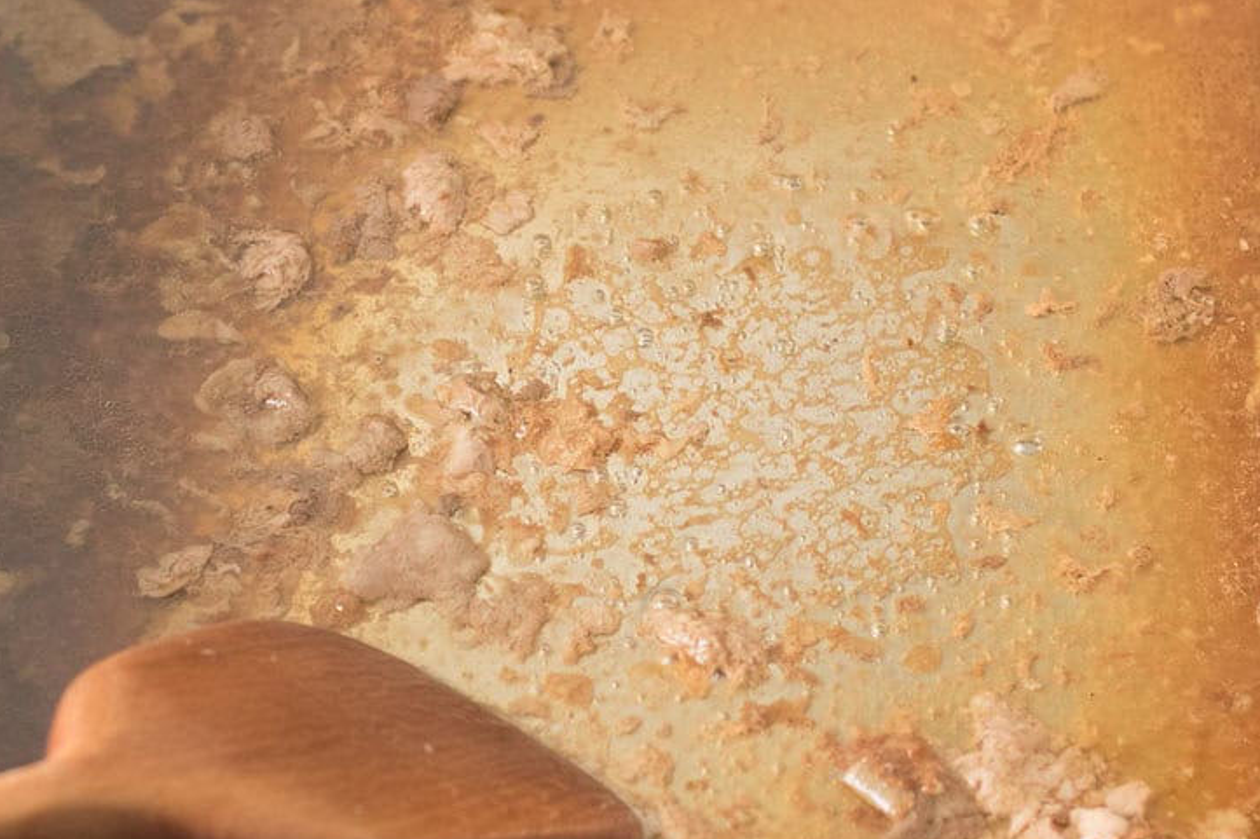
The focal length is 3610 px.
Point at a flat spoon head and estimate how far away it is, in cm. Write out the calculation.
Pixel: (325, 764)
Endpoints: (56, 716), (643, 832)
Size in pixels = sqrt((643 - 56)**2 + (832 - 716)**2) = 598 px
True size ~ 8.0 cm
Distance from the camera = focal length * true size / size in pixels = 3610 * 8.0 / 598 = 48.3 cm
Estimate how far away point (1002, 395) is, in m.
0.551
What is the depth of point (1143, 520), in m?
0.538
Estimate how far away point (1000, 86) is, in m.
0.581
